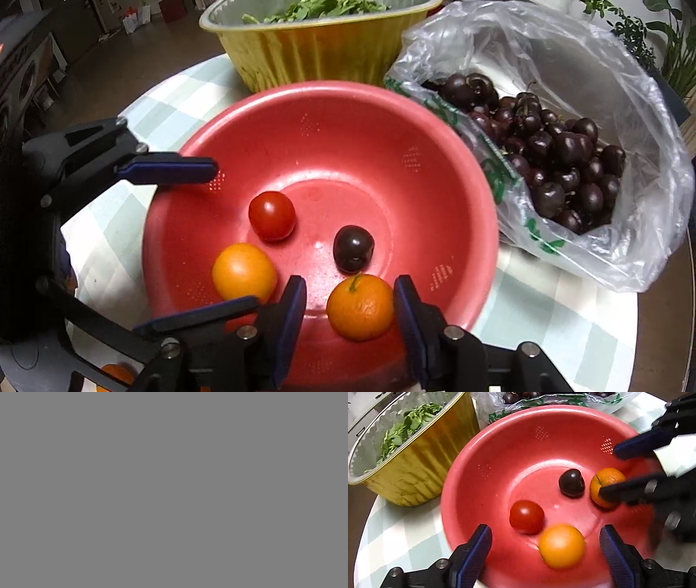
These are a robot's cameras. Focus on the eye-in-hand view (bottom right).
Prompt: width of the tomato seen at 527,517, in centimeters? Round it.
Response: ~3 centimeters

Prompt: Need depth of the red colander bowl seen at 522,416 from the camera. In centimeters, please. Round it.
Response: ~19 centimeters

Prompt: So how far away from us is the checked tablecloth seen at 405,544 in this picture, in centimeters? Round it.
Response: ~17 centimeters

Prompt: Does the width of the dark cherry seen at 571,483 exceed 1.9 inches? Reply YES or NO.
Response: NO

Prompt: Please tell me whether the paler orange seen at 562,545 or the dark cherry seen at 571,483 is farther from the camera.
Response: The dark cherry

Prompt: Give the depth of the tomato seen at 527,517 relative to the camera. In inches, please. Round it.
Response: ~6 inches

